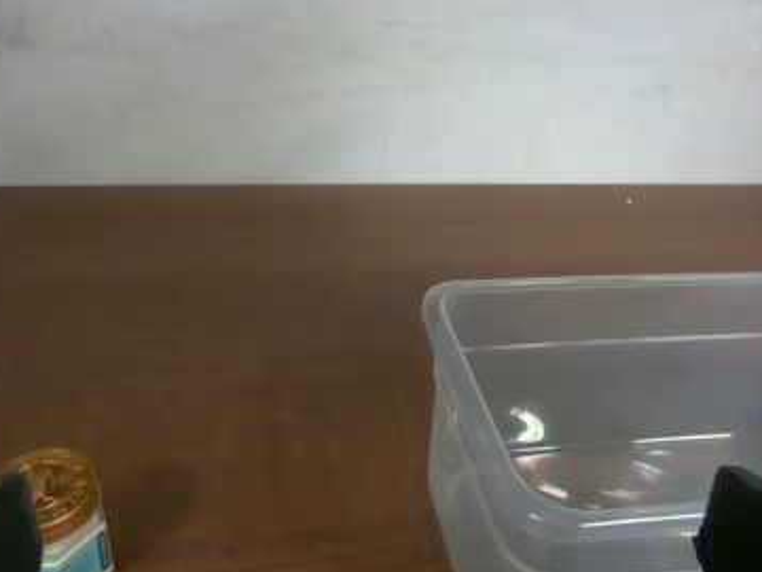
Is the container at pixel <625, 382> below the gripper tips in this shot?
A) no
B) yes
A) no

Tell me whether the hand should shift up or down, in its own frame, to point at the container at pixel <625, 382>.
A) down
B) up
A) down

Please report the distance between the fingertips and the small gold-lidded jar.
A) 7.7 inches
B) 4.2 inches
A) 7.7 inches

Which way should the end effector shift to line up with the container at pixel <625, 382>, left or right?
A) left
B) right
B) right

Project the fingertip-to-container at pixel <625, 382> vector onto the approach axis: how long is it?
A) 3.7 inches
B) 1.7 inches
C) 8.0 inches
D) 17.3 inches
C) 8.0 inches

